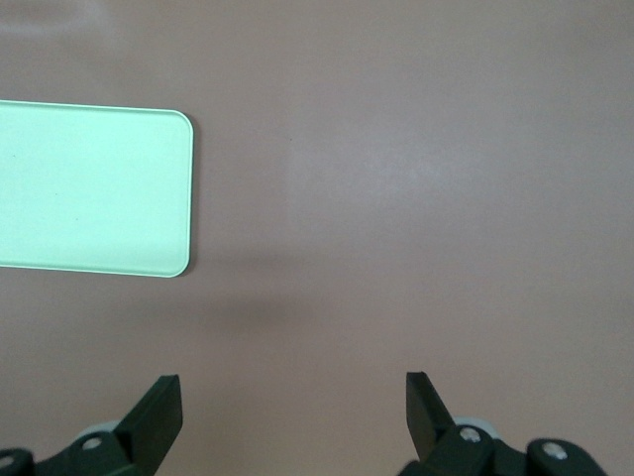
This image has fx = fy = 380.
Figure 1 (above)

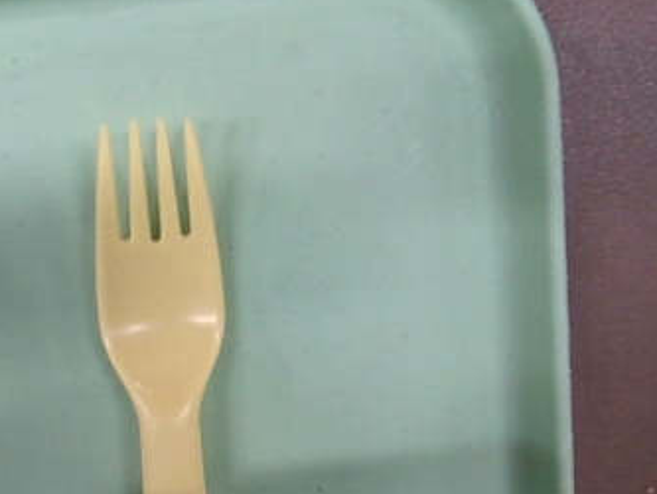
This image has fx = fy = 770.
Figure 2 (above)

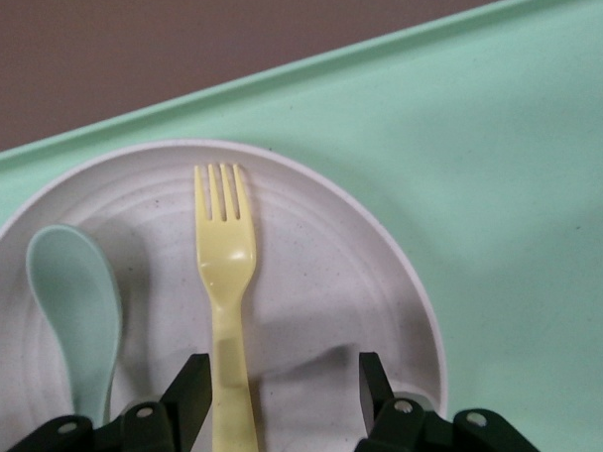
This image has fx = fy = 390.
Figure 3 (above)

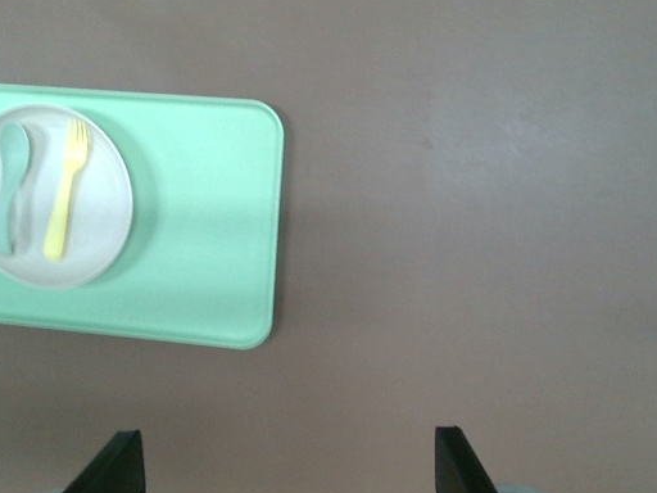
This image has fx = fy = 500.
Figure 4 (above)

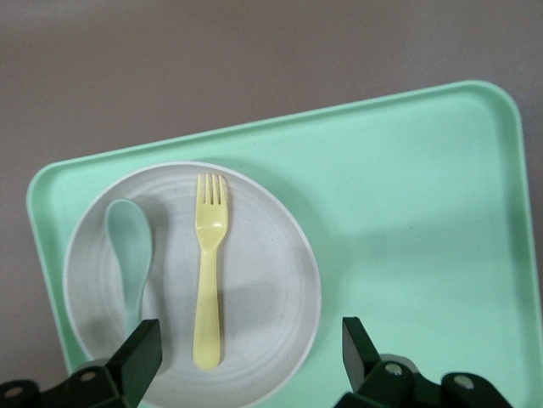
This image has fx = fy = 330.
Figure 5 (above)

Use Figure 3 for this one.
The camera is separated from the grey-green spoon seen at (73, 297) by 17.1cm.
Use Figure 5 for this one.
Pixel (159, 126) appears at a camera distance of 26.6cm.
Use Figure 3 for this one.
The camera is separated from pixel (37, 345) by 17.7cm.
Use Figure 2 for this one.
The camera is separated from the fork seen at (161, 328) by 14.7cm.
